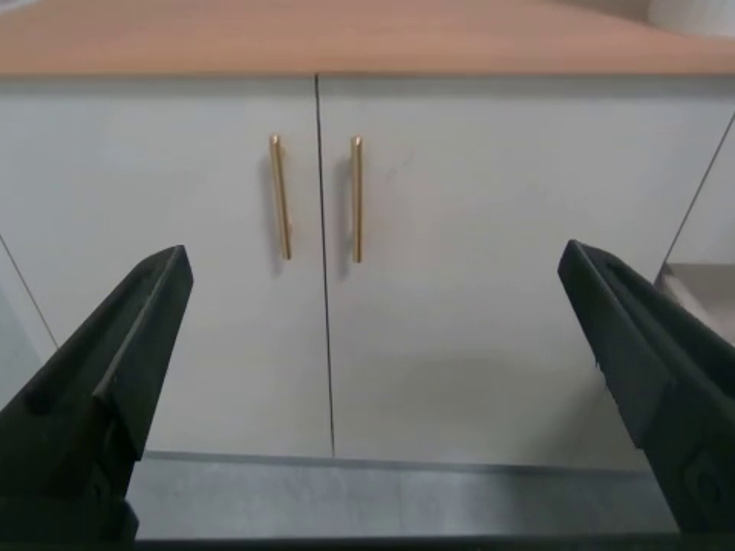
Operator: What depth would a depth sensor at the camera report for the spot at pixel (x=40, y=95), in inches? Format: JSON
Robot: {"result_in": 18.9}
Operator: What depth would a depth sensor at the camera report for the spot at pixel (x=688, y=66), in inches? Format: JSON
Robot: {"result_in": 18.0}
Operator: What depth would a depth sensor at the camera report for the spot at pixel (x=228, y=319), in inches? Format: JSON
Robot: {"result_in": 26.2}
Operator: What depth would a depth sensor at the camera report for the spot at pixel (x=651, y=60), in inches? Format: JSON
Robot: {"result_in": 17.9}
